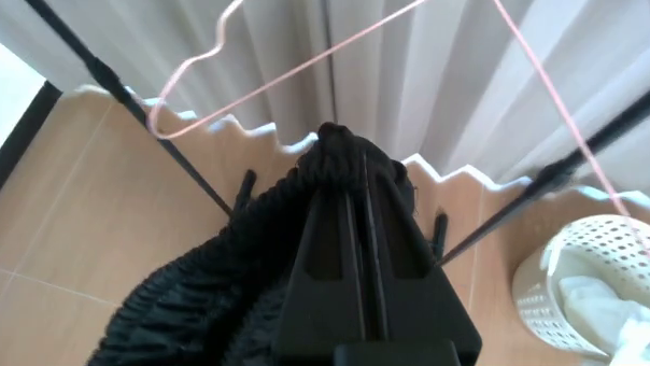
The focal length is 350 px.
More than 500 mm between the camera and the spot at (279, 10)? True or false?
true
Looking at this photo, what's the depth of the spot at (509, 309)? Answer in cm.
113.6 cm
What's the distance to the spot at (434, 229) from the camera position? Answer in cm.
125.4 cm
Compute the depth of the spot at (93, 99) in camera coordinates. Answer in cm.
163.5 cm
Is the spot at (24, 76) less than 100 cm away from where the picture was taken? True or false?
false
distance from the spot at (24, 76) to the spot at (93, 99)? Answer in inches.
10.0 in
